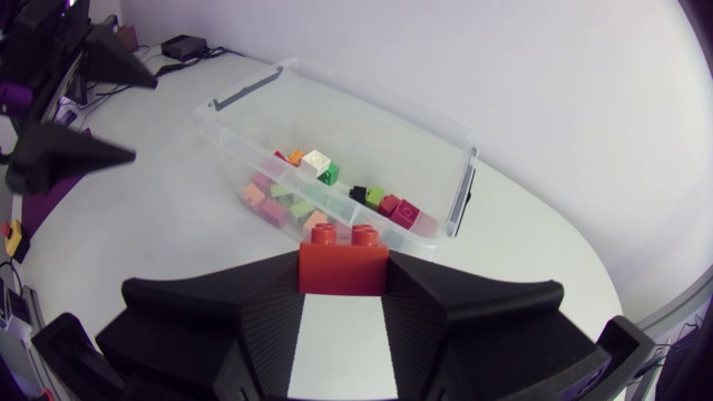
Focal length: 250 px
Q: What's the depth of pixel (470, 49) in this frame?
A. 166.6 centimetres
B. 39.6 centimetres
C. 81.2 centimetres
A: B. 39.6 centimetres
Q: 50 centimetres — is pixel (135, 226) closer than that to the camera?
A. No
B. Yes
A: B. Yes
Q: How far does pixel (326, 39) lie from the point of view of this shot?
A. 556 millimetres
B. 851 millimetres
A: A. 556 millimetres
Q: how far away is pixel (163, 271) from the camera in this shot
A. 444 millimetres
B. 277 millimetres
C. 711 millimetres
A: B. 277 millimetres
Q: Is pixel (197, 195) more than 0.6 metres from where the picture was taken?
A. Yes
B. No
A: B. No
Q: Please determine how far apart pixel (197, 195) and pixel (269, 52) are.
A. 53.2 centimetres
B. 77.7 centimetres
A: A. 53.2 centimetres
